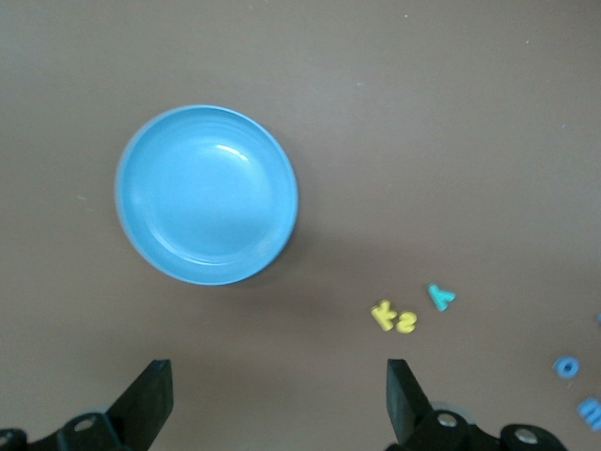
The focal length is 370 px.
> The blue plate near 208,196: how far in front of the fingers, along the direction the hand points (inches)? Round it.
About 10 in along the axis.
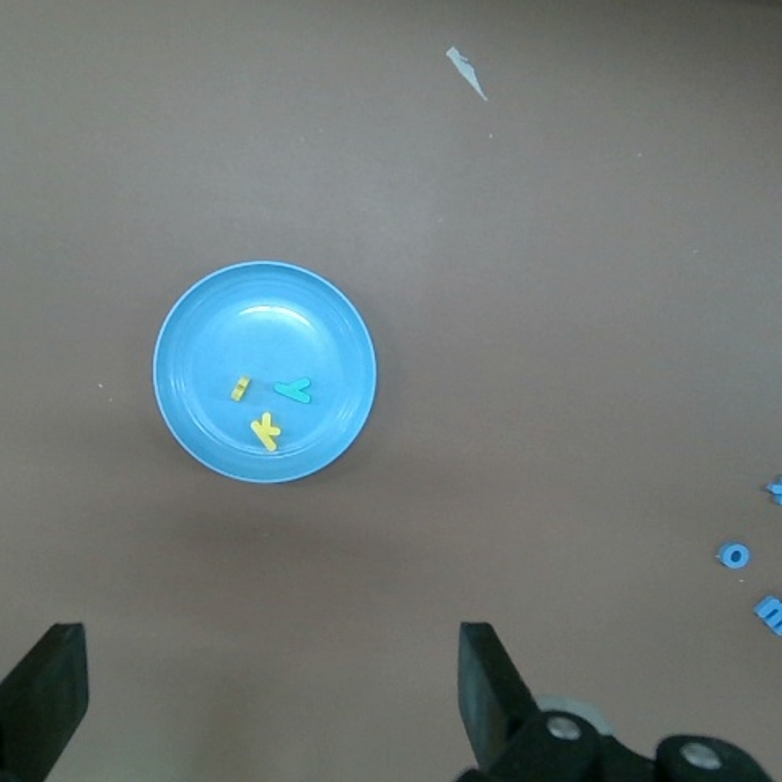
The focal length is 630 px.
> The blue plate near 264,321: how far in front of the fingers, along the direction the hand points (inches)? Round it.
About 16 in along the axis.
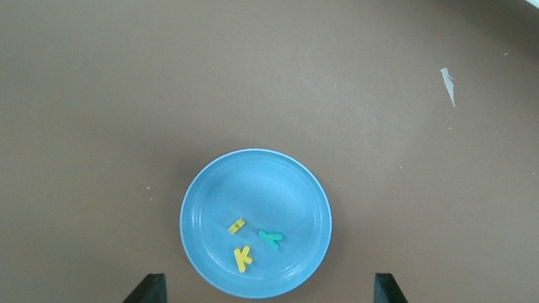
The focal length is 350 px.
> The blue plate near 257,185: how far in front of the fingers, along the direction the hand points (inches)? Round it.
About 12 in along the axis.
